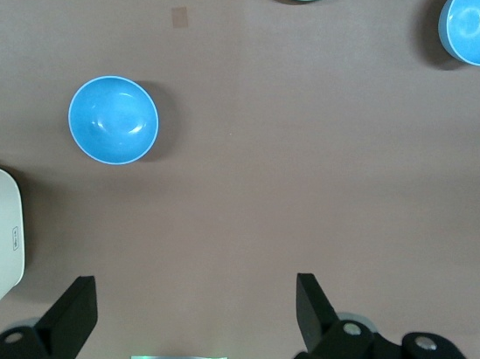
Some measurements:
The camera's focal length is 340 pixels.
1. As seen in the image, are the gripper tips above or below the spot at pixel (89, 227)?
In the image, the gripper tips are below the spot at pixel (89, 227).
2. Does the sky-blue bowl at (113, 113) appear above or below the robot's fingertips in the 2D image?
In the 2D image, the sky-blue bowl at (113, 113) is above the robot's fingertips.
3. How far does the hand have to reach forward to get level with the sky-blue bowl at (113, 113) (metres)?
Looks like 0.394 m.
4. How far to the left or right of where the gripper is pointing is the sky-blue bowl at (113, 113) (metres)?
Should be 0.163 m left.
